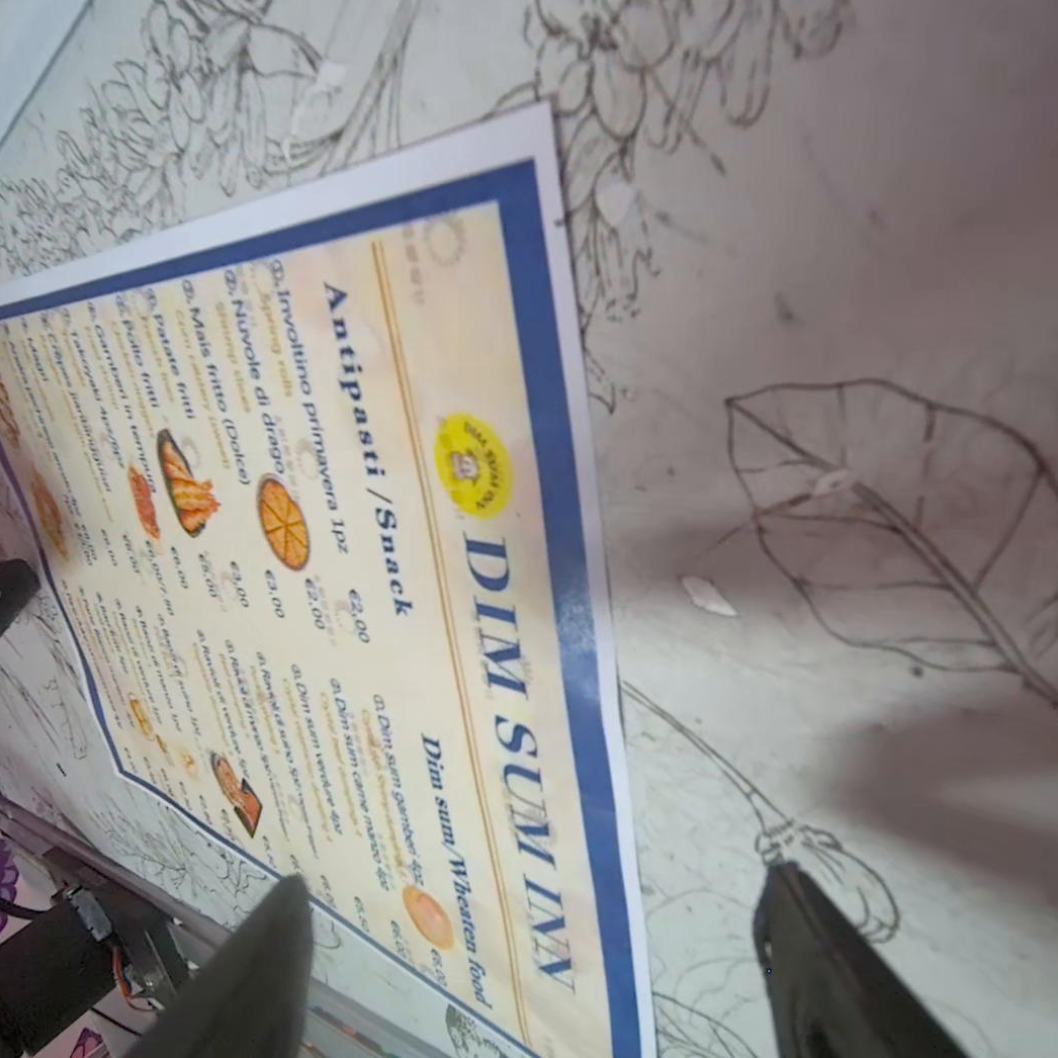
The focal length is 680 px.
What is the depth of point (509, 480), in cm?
12.3
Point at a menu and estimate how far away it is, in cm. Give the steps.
Position in the image: (282, 394)
Edges: (244, 206), (529, 1052)
Span in pixels = √((529 - 244)² + (1052 - 206)²) = 893 px
Actual span ≈ 21.1 cm
Depth = focal length · actual span / span in pixels = 680 · 21.1 / 893 = 16.1 cm
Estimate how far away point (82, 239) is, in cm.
18.7
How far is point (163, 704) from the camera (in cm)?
27.2
